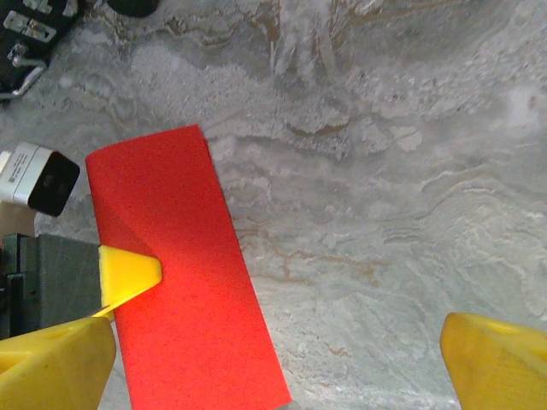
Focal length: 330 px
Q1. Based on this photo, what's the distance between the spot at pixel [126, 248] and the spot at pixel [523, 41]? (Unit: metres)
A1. 0.24

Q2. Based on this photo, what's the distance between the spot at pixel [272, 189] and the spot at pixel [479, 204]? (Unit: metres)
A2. 0.11

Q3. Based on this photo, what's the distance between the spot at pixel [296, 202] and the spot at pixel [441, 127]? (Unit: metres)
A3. 0.09

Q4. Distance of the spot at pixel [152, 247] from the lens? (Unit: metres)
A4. 0.22

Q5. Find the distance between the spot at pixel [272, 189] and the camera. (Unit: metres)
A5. 0.21

